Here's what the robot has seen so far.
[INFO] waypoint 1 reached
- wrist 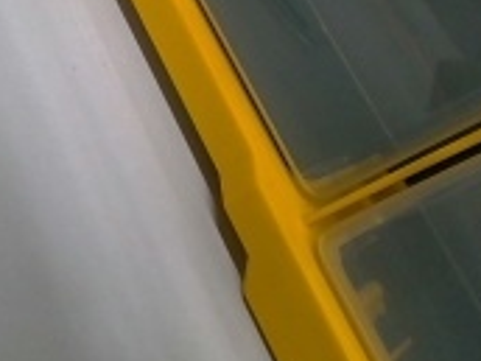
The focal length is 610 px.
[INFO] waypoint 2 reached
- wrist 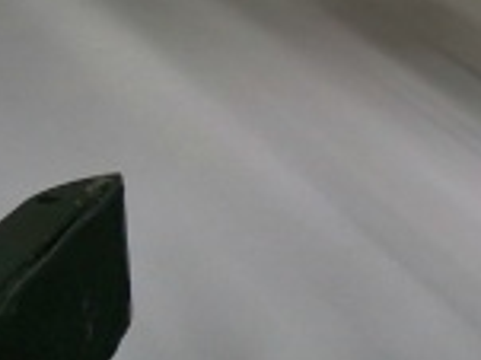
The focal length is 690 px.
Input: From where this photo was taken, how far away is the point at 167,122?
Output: About 19.8cm.
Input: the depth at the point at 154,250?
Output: About 16.9cm.
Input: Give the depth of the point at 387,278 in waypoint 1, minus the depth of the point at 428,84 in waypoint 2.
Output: -3.4cm.
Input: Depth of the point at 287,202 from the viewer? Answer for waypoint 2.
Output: About 17.5cm.
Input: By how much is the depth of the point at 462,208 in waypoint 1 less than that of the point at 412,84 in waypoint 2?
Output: 5.1cm.
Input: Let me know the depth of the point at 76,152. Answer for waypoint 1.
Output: About 15.9cm.
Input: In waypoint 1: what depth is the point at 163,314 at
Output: About 15.8cm.
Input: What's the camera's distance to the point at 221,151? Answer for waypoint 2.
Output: About 18.9cm.
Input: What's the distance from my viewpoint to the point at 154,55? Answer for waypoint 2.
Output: About 21.9cm.
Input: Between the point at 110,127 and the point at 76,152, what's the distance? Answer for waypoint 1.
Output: About 1.6cm.
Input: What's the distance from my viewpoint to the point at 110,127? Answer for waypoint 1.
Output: About 17.2cm.
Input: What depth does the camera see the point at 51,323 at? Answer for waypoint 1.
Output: About 13.5cm.
